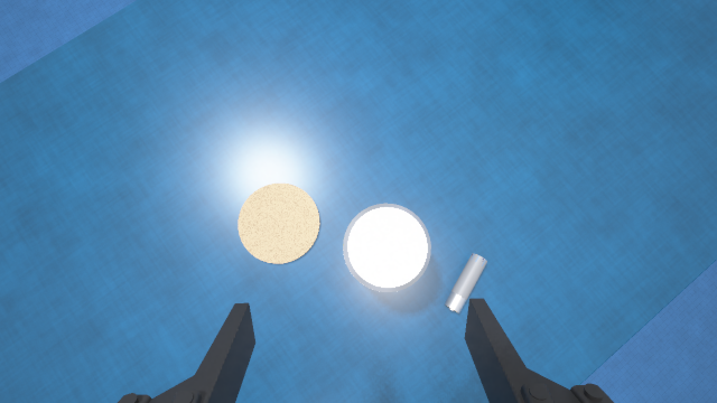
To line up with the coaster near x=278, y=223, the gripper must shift left.
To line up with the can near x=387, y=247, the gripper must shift right.
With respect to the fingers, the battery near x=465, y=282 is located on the right.
